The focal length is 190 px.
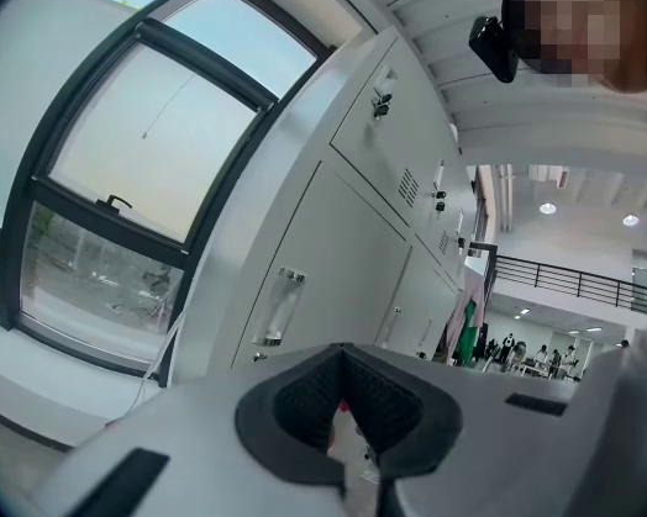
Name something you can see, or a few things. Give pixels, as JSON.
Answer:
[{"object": "dark railing", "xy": [582, 275]}]

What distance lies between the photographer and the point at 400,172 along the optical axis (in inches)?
13.35

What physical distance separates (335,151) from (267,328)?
0.858 feet

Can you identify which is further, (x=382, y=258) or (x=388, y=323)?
(x=388, y=323)

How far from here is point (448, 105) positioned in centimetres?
114.1

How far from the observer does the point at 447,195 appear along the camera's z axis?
1.652 feet

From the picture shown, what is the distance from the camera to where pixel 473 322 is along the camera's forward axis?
1150mm

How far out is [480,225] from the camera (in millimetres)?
4619

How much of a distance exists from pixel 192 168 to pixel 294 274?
31.61 inches

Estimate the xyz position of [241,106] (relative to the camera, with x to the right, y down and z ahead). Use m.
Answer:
(-0.415, -0.739, 0.726)

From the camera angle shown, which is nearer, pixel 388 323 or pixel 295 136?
pixel 295 136

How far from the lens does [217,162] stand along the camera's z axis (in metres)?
0.736

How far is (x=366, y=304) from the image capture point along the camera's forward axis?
0.343m

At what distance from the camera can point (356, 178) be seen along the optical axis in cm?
27.4

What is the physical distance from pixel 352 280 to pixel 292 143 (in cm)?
24.1

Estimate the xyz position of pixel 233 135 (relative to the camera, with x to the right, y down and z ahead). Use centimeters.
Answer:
(-43.1, -57.9, 74.5)

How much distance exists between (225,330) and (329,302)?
152 millimetres

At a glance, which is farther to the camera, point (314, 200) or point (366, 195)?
point (366, 195)
